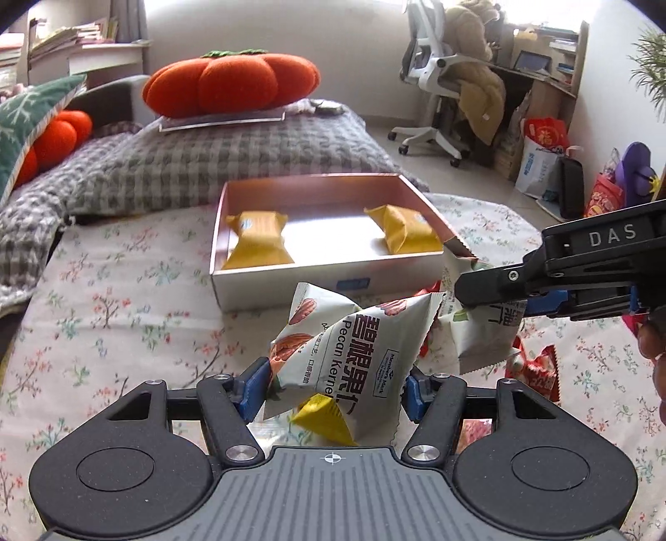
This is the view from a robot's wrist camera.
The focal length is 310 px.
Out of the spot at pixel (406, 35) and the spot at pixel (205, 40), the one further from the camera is the spot at pixel (406, 35).
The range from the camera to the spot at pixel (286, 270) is twenty-six centimetres.
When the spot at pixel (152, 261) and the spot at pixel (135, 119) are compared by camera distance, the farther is the spot at pixel (135, 119).
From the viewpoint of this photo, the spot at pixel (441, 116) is one hundred seventy-three centimetres away.
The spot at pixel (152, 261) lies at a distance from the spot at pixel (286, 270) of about eighteen centimetres.
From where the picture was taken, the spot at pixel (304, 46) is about one hundred sixty-seven centimetres away.
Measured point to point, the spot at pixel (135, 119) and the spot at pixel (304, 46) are one hundred sixty-six centimetres apart.
